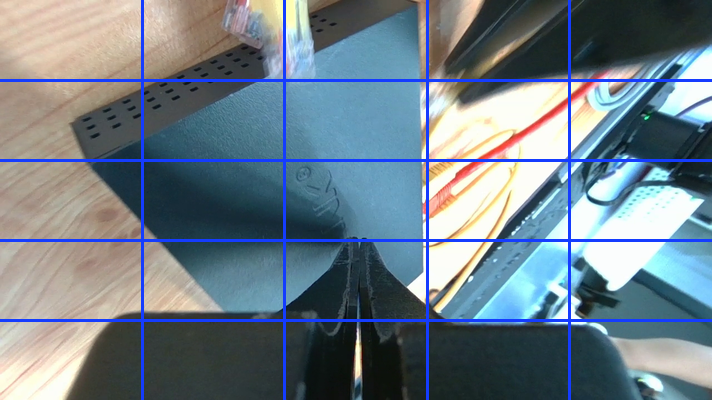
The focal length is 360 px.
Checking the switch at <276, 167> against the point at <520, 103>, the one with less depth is the switch at <276, 167>.
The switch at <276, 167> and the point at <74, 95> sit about 5 centimeters from each other.
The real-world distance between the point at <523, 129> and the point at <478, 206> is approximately 7 centimeters.
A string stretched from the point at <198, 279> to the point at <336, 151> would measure 6 centimeters.
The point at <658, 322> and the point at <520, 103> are 391 centimeters apart.
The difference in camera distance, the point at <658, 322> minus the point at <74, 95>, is 299 centimeters.
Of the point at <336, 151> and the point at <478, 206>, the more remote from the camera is the point at <478, 206>.
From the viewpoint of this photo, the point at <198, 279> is 11 centimeters away.
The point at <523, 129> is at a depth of 27 centimeters.
